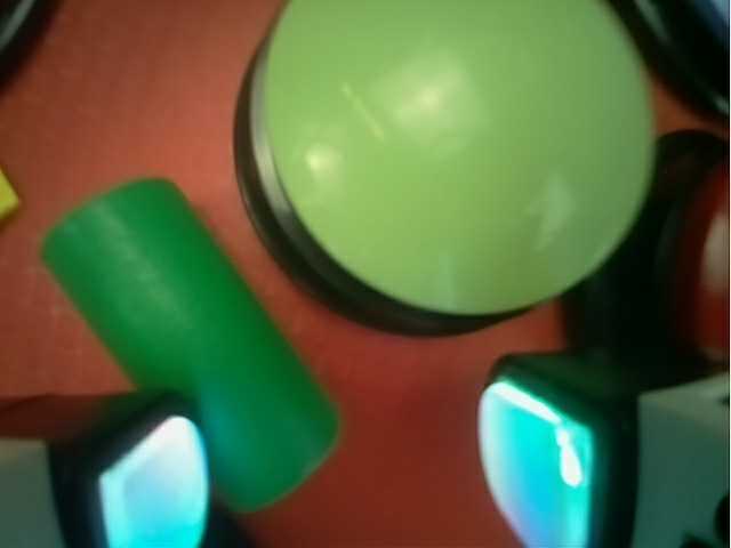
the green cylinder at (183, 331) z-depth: 8 cm
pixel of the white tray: can't see any white tray
